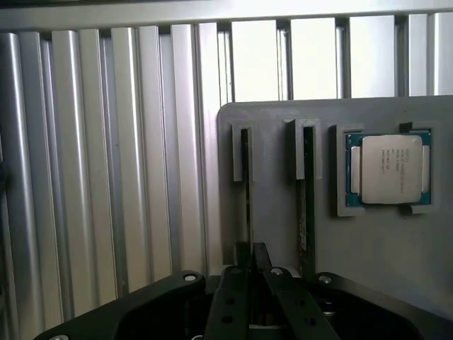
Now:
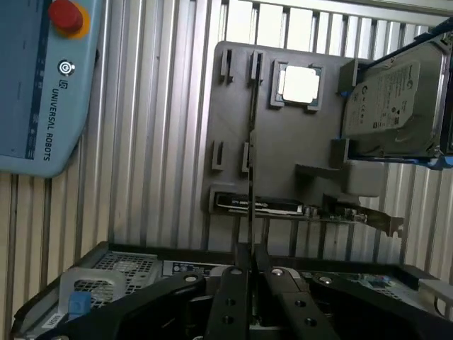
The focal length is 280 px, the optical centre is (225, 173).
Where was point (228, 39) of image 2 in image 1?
[238, 96]
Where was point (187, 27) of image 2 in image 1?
[162, 86]
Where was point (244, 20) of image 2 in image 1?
[265, 57]
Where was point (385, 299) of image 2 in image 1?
on the gripper
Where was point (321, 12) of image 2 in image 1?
[411, 14]
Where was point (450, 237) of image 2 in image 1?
out of view
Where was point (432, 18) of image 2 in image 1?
out of view
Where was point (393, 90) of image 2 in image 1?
out of view
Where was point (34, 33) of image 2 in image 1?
out of view
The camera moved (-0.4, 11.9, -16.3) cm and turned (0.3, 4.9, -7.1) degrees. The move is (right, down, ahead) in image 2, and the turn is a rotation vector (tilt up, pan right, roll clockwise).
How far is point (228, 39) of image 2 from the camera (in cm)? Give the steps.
In image 1: (238, 96)
Lens distortion: small
Corrected for the turn = (238, 96) rotated by (-0.3, -4.9, 7.1) degrees = (223, 98)
Shift in y = 98 - 39 = 59 px
Pixels from centre = 98 - 173 = -75 px
Depth = (focal length · move down - pixels from centre · move ahead) / shift = (280 · 11.9 - (-75) · (-16.3)) / 59 = (3332 - 1222.5) / 59 = 2109.5 / 59 = 35.8 cm
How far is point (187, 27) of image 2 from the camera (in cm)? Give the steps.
In image 1: (162, 86)
Lens distortion: small
Corrected for the turn = (162, 86) rotated by (-0.3, -4.9, 7.1) degrees = (148, 77)
Shift in y = 77 - 27 = 50 px
Pixels from centre = 77 - 173 = -96 px
Depth = (focal length · move down - pixels from centre · move ahead) / shift = (280 · 11.9 - (-96) · (-16.3)) / 50 = (3332 - 1564.8) / 50 = 1767.2 / 50 = 35.3 cm
